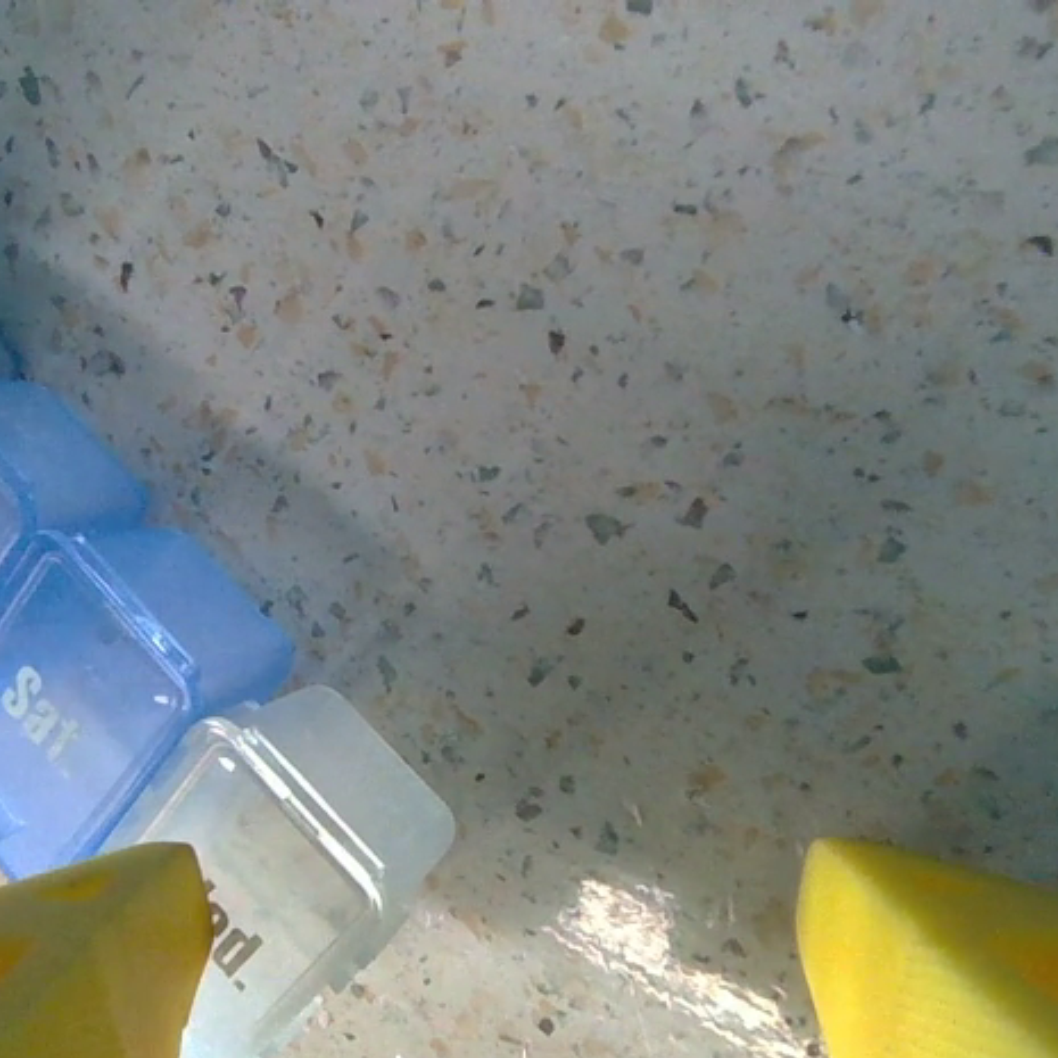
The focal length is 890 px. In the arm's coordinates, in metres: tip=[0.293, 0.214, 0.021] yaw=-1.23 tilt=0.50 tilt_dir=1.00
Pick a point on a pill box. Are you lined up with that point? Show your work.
Pill box: pixel (317, 831)
Spot straight below the gripper: (533, 839)
Offset right in the image ≈ -0.018 m
Offset up in the image ≈ 0.005 m
Image right, in the arm's axes = (cos(yaw), sin(yaw)) = (cos(-1.23), sin(-1.23)) = (0.334, -0.942)
Image up, in the arm's axes = (-sin(yaw), cos(yaw)) = (0.942, 0.334)
Move = offset right · image right + offset up · image up = -0.018 · (0.334, -0.942) + 0.005 · (0.942, 0.334) = (-0.001, 0.019) m
Goal = tip + move = (0.293, 0.214) + (-0.001, 0.019) = (0.292, 0.233) m
Length of the move = √((-0.001)² + 0.019²) = 0.019 m
Lined up (within 0.02 m)? 0.019 < 0.02, so yes
